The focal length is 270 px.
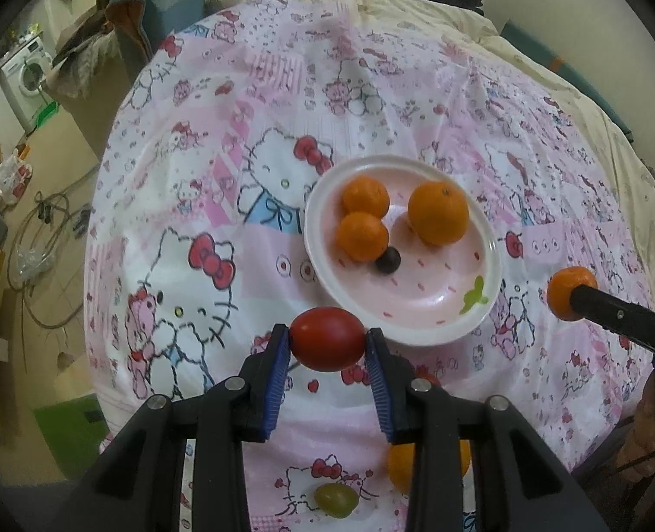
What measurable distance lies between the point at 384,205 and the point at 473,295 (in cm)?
11.9

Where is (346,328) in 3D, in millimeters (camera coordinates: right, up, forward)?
(8, -27, 114)

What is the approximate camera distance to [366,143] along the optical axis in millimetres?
288

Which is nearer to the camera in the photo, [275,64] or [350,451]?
[350,451]

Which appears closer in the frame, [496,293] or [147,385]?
[147,385]

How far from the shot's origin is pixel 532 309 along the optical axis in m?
0.240

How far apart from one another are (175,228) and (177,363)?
0.108 metres

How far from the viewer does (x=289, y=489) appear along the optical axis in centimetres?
14.2

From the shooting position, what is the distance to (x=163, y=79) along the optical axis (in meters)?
0.240

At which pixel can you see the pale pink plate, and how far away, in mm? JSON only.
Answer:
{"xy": [433, 322], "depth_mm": 209}

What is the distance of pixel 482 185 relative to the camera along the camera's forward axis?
0.921ft

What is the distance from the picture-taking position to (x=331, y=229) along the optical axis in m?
0.231

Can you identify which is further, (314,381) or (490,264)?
(490,264)

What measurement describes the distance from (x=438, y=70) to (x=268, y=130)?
1.151ft

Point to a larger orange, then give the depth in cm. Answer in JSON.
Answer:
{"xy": [438, 213], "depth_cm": 21.7}

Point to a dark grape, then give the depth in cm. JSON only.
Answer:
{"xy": [388, 260], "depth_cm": 22.6}

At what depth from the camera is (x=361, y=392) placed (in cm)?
18.8

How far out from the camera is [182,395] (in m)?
0.148

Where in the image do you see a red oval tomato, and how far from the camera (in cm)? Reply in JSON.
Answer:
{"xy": [327, 339], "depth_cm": 11.1}

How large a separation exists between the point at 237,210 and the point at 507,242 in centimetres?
28.5

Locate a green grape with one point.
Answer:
(336, 500)

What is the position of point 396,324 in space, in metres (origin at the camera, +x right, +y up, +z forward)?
(0.054, -0.046, 0.201)
